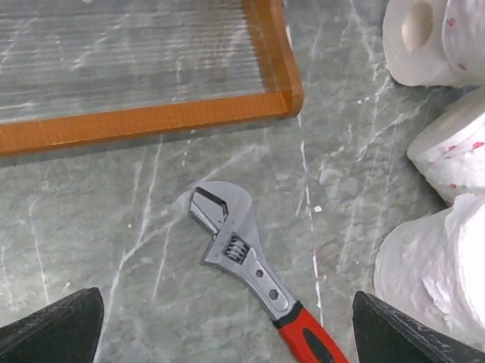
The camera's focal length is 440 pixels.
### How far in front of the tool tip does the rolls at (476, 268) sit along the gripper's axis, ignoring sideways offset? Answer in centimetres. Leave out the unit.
11

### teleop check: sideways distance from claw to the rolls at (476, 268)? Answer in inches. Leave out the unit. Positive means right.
7

